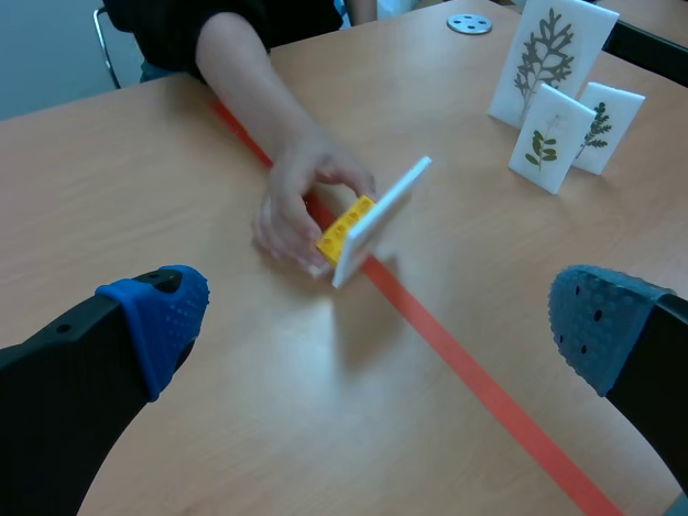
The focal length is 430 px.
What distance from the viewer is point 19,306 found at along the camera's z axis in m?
0.354

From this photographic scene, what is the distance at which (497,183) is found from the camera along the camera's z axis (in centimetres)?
47.4

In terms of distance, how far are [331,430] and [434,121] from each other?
0.403m

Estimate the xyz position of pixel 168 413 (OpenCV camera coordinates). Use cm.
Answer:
(-12.3, 11.0, 30.2)

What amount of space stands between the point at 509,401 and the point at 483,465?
0.053 meters

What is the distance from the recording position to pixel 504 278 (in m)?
0.388

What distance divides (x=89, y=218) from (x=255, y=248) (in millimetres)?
170

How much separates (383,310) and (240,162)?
24.1 cm

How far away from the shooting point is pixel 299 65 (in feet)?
2.050

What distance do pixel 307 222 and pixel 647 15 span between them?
844 mm

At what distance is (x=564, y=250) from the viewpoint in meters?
0.413

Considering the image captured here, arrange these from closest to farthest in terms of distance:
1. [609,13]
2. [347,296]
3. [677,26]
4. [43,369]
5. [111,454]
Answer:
1. [43,369]
2. [111,454]
3. [347,296]
4. [609,13]
5. [677,26]

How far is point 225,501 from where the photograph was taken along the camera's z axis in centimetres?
26.7

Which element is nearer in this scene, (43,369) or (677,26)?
(43,369)

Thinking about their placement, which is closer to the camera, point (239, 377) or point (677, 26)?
point (239, 377)

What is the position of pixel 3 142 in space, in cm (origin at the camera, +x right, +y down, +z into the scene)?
(-38.7, -13.2, 49.1)

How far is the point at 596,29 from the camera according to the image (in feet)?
1.416

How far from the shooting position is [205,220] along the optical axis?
422 millimetres

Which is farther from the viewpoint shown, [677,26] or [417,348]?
[677,26]

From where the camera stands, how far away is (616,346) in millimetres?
88

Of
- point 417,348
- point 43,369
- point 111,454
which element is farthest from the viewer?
point 417,348

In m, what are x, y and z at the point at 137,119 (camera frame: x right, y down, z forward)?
(-0.251, -0.169, 0.526)
